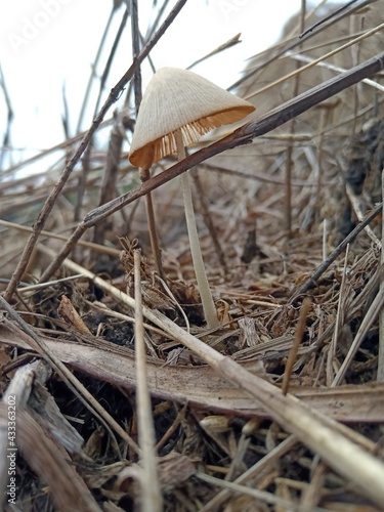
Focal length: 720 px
### how long the mushroom near (178,129) in real life
No need to be exact.
6 centimetres.

### Hey, how wide's the mushroom near (178,129)? No need to be exact.
3 centimetres.

### what is distance between the mushroom near (178,129) and the white mushroom stem near (195,242)
No need to be exact.
3 centimetres.

